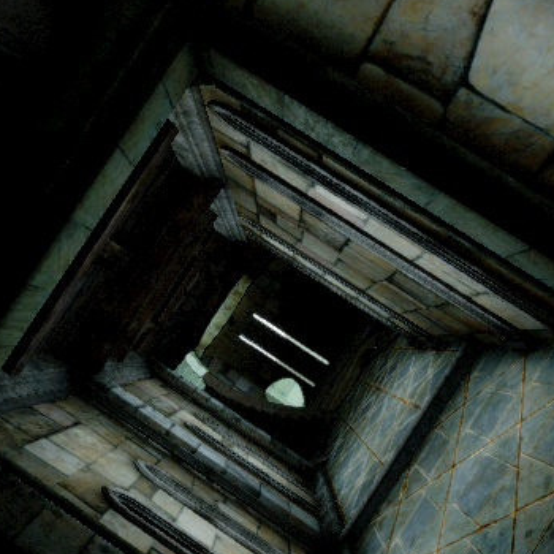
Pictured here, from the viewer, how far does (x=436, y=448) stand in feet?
18.5

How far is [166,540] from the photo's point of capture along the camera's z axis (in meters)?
3.80

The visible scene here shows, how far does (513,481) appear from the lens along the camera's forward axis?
154 inches

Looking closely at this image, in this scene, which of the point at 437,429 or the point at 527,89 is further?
the point at 437,429

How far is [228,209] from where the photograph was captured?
8157 mm

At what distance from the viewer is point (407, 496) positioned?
550cm

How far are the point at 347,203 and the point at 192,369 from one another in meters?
11.3

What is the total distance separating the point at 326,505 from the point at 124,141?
6.38 m

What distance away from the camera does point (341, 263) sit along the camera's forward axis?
23.1 feet

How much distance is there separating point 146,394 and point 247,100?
554 centimetres

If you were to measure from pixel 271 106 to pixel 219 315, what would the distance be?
41.9 ft

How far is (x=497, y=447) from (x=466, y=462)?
453 millimetres

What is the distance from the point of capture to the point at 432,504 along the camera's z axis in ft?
15.9

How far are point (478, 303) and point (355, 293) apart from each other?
324 centimetres

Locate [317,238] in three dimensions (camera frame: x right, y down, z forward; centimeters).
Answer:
(49, -46, 653)

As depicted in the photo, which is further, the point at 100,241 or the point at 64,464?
the point at 100,241

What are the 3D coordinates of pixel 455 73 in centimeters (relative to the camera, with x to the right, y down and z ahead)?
(96, -108, 291)

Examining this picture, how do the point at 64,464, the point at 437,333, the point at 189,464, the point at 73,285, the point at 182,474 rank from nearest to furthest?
the point at 64,464, the point at 73,285, the point at 182,474, the point at 189,464, the point at 437,333

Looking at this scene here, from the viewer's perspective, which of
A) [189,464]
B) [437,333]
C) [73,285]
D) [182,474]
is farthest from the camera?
[437,333]

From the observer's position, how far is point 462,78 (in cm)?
291

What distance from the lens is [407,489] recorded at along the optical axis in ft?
18.4

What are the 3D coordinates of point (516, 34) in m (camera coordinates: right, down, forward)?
(1.22, -1.23, 2.78)

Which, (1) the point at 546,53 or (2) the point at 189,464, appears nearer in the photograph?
(1) the point at 546,53
